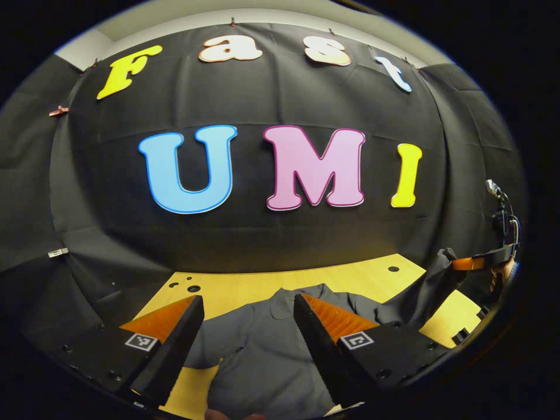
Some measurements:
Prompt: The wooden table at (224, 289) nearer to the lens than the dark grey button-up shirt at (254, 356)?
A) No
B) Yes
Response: A

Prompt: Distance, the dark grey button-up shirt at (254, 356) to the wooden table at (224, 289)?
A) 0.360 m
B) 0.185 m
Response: A

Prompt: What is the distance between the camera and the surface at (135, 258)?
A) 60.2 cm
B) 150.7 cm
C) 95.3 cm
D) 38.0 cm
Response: A

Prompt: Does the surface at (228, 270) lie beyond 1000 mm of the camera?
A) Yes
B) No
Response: B

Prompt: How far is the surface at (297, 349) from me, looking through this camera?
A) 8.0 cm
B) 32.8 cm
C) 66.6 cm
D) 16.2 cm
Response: B

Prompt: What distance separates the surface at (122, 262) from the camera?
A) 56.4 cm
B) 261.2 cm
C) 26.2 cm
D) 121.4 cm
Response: A

